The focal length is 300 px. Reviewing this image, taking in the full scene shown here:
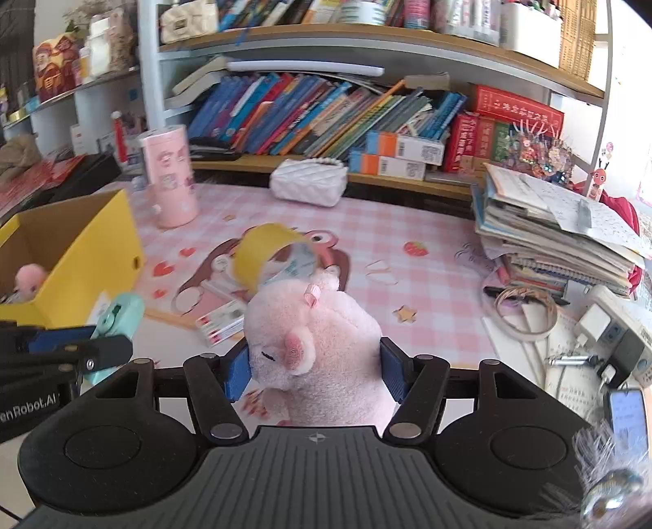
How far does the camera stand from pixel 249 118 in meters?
0.597

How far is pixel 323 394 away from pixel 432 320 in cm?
24.3

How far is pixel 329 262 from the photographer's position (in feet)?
1.304

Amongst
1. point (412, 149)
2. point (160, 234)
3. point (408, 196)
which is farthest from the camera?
point (408, 196)

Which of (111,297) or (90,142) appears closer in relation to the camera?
(111,297)

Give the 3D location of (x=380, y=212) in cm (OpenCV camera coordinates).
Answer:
(11.3, -10.3, 51.8)

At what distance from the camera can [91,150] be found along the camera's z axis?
2.439ft

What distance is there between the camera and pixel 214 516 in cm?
3.3

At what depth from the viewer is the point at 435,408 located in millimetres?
63

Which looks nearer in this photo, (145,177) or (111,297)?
(111,297)

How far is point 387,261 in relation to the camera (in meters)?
0.405

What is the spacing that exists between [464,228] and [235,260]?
0.396m

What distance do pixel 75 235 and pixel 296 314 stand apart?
0.418 metres

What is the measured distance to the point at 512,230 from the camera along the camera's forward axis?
0.328 m

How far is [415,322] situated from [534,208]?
0.700 feet

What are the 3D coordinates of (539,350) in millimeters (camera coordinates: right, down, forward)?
(253, 90, 267)

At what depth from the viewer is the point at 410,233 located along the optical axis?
0.466 meters

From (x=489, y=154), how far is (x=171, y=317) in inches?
26.49

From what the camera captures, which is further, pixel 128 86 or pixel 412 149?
pixel 128 86

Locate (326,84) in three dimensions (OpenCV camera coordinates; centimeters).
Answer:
(2.1, -36.6, 51.9)

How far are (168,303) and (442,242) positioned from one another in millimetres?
401

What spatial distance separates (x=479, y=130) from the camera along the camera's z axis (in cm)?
51.9

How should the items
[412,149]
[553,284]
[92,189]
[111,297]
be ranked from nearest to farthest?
[111,297]
[553,284]
[412,149]
[92,189]
